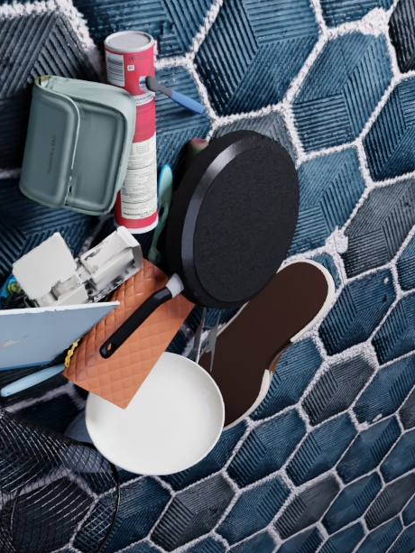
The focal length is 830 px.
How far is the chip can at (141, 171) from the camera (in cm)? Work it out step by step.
Opposite edges: (129, 30), (132, 233)
Physical span parallel to the image plane: about 22.0 cm
Apparent span = sqrt((132 - 129)^2 + (233 - 30)^2) = 203 px
Depth = focal length * physical span / apparent span = 830 * 22.0 / 203 = 90.0 cm
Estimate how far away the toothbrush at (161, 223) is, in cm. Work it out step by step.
Opposite edges: (168, 165), (153, 263)
Physical span parallel to the image plane: about 12.1 cm
Apparent span = sqrt((168 - 153)^2 + (263 - 165)^2) = 99 px
Depth = focal length * physical span / apparent span = 830 * 12.1 / 99 = 101.4 cm
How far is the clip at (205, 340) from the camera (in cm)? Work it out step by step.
Opposite edges: (208, 308), (197, 363)
Physical span parallel to the image plane: about 7.8 cm
Apparent span = sqrt((208 - 197)^2 + (363 - 308)^2) = 56 px
Depth = focal length * physical span / apparent span = 830 * 7.8 / 56 = 115.6 cm
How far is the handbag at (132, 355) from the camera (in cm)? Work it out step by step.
Opposite edges: (167, 274), (89, 392)
Physical span parallel to the image plane: about 17.8 cm
Apparent span = sqrt((167 - 89)^2 + (392 - 274)^2) = 141 px
Depth = focal length * physical span / apparent span = 830 * 17.8 / 141 = 104.8 cm
